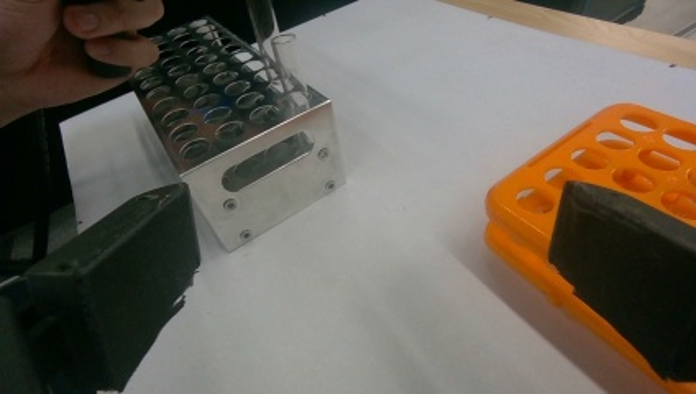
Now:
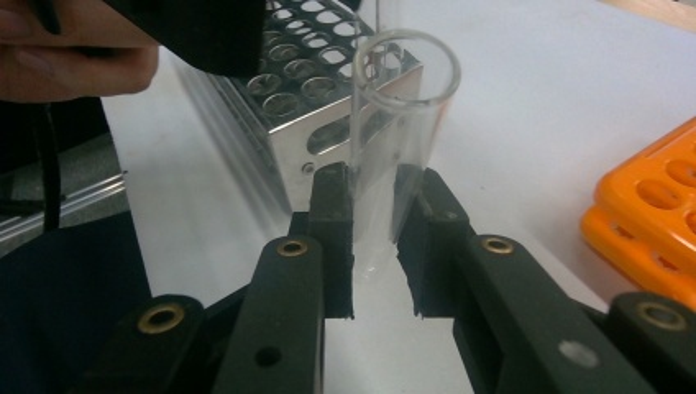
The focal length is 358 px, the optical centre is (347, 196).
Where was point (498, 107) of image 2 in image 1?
[425, 131]
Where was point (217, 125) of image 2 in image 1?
[168, 171]
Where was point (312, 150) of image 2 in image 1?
[231, 187]
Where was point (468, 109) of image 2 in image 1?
[398, 135]
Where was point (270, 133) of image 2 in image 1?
[181, 176]
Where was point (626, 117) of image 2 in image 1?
[543, 130]
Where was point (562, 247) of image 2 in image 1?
[474, 258]
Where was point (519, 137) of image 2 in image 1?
[443, 157]
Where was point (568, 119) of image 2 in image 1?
[490, 136]
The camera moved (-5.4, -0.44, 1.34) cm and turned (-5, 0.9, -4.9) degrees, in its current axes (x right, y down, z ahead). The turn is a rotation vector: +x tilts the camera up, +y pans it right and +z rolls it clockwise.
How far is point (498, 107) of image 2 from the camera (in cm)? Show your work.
Match in image 1: (425, 131)
Lens distortion: small
Without the rotation = (425, 131) rotated by (5, -0.9, 4.9) degrees = (427, 105)
Disparity in x = 427 - 498 = -71 px
Pixels from centre = 427 - 347 = 80 px
Depth = (focal length * move right - pixels from centre * move ahead) / disparity = (358 * (-5.4) - 80 * 1.34) / (-71) = (-1933.2 - 107.2) / (-71) = -2040.4 / (-71) = 28.7 cm
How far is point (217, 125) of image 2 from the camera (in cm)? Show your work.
Match in image 1: (168, 171)
Lens distortion: small
Without the rotation = (168, 171) rotated by (5, -0.9, 4.9) degrees = (163, 123)
Disparity in x = 163 - 217 = -54 px
Pixels from centre = 163 - 347 = -184 px
Depth = (focal length * move right - pixels from centre * move ahead) / disparity = (358 * (-5.4) - (-184) * 1.34) / (-54) = (-1933.2 - (-246.56)) / (-54) = -1686.64 / (-54) = 31.2 cm
